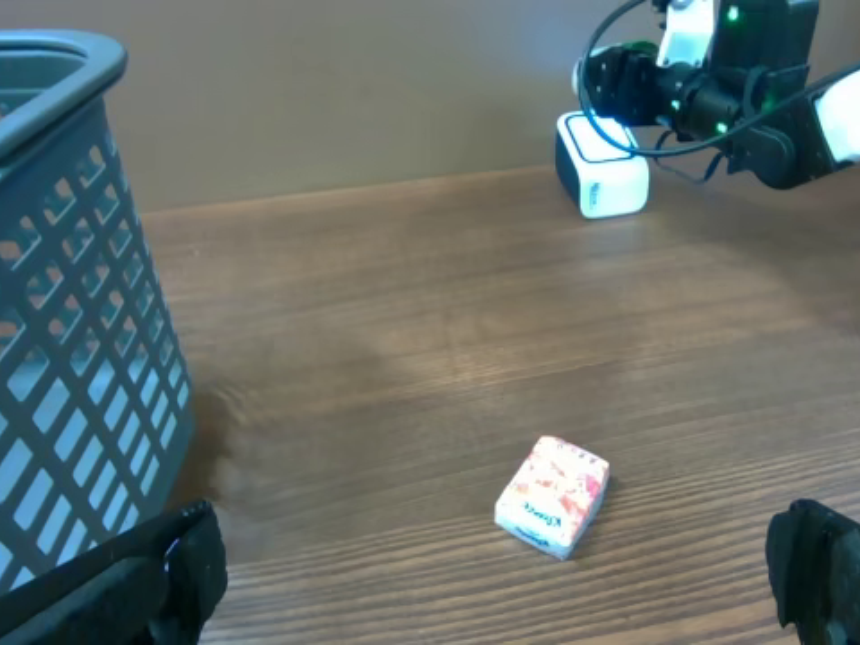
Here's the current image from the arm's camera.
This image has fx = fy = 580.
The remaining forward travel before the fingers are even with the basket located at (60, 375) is 166 mm.
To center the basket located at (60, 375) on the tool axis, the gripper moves 214 mm left and 72 mm down.
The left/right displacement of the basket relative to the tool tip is 214 mm left.
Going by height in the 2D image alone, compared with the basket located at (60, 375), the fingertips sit lower.
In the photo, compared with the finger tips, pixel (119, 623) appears lower.
